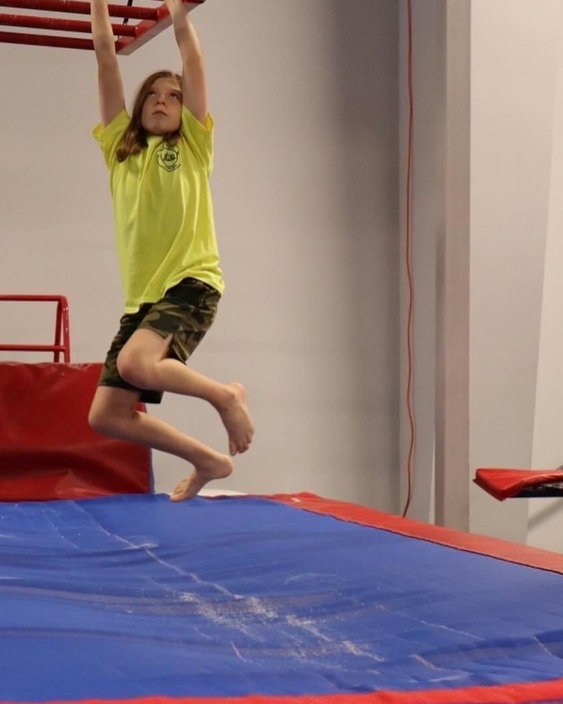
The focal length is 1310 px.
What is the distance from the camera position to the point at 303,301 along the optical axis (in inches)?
245

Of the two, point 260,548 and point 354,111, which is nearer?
point 260,548

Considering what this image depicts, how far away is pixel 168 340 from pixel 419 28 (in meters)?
3.24

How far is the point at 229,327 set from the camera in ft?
20.1

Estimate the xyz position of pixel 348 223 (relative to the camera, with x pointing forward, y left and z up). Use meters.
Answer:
(6.28, -0.32, 0.62)

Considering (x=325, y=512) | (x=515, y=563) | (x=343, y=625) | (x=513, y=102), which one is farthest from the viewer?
(x=513, y=102)

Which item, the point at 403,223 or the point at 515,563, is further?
the point at 403,223

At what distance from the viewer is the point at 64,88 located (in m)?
5.88

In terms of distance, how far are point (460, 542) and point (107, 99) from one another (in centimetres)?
152

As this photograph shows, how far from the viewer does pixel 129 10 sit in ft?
12.0

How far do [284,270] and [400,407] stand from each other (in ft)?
2.81

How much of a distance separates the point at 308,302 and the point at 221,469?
2.94 meters

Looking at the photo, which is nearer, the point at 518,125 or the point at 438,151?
the point at 438,151

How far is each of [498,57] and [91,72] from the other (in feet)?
6.03

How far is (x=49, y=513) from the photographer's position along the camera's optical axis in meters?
4.23

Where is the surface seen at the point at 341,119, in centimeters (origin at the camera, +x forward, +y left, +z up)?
(628, -29, 112)

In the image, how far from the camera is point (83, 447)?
479cm

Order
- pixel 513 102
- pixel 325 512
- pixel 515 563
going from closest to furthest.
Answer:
pixel 515 563
pixel 325 512
pixel 513 102

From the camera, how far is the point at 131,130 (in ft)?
11.8

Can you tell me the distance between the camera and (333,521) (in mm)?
3884

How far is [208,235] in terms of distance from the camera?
355 cm

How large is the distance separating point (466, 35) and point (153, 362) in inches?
66.5

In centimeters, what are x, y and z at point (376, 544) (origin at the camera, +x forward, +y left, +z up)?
(332, -24, -48)
